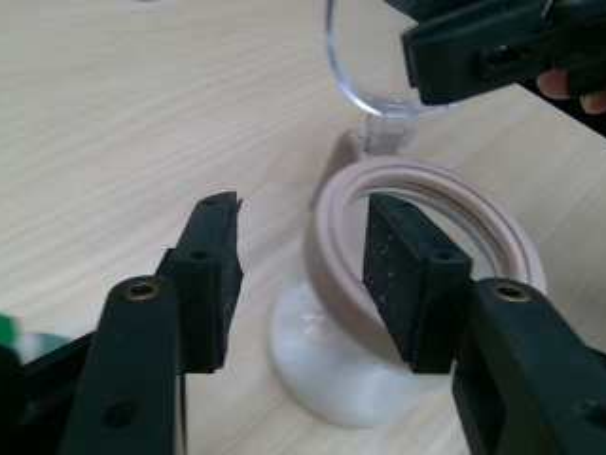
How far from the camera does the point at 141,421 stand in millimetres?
44

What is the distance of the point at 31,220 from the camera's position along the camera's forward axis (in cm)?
20.9

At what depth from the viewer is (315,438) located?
180 millimetres

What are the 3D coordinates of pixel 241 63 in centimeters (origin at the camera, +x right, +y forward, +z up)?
(-5.2, 34.3, 13.8)

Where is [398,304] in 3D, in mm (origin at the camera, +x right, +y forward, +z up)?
(20, 88, -16)

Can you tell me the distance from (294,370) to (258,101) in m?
0.21

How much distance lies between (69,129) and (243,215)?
0.419 ft

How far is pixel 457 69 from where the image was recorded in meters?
0.13

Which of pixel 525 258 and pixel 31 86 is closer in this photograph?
pixel 525 258

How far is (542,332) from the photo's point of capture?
6.3 centimetres

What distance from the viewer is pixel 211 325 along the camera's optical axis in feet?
0.24

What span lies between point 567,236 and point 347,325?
25.1 cm

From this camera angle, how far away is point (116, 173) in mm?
241

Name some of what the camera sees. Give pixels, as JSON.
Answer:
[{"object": "beige seal ring", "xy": [442, 184]}]

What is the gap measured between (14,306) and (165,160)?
119mm

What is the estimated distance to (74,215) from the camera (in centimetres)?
21.7

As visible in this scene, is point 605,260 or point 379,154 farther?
point 605,260
